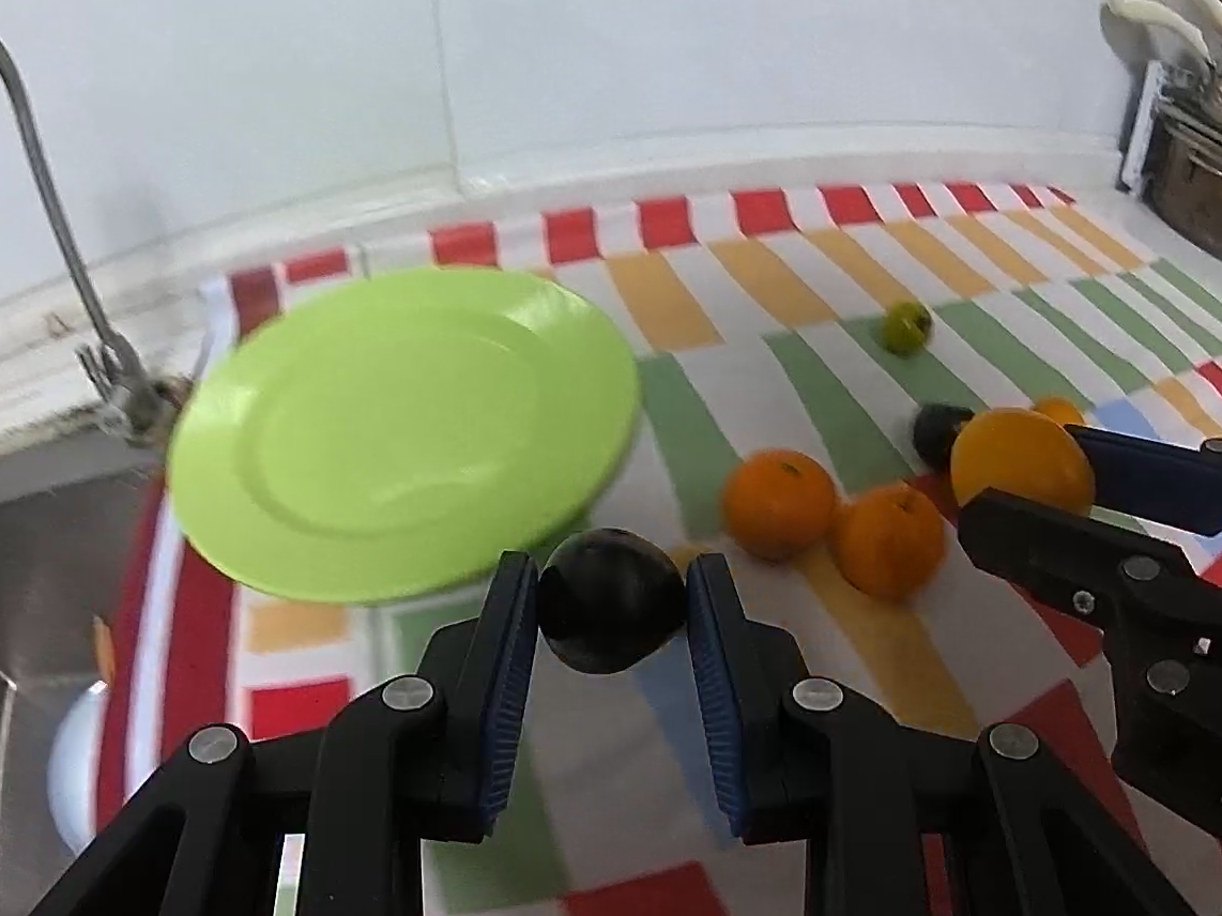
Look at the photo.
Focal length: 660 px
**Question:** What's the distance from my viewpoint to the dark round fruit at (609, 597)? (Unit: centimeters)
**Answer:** 11.0

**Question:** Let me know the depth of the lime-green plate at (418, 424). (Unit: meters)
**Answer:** 0.287

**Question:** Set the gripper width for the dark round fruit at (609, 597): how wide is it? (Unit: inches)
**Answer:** 1.1

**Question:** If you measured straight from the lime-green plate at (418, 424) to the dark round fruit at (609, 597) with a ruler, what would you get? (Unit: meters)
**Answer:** 0.198

